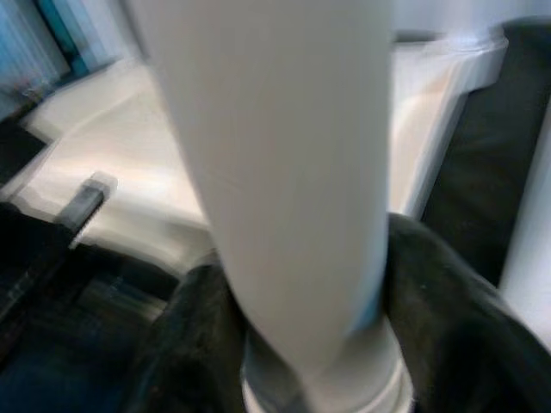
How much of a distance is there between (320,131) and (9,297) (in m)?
0.095

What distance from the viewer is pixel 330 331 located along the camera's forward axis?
6.9 centimetres

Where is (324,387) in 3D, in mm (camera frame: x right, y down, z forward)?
(11, 42, 77)

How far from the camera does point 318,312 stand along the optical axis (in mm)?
65

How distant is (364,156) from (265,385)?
5.7cm

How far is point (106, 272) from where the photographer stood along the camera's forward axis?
0.408ft

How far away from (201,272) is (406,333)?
1.62 inches

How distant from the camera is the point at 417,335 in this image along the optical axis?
6.1 centimetres

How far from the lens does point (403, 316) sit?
6.5cm

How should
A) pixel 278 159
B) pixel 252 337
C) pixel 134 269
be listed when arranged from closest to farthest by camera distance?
1. pixel 278 159
2. pixel 252 337
3. pixel 134 269

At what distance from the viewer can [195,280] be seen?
6.8 centimetres

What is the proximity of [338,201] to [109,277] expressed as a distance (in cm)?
10.1

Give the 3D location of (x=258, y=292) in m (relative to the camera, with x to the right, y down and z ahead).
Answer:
(-0.003, 0.017, 0.063)

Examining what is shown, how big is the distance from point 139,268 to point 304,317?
0.281 ft

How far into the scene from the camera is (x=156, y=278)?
0.427 feet

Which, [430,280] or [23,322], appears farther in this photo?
[23,322]

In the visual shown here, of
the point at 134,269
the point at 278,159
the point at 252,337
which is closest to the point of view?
the point at 278,159

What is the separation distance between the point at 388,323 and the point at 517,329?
2.4 cm

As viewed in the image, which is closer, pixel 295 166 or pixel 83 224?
pixel 295 166

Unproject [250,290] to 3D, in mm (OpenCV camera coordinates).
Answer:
(-5, 17, 64)

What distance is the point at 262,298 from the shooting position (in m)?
0.064

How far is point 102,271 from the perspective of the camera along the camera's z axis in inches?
4.87
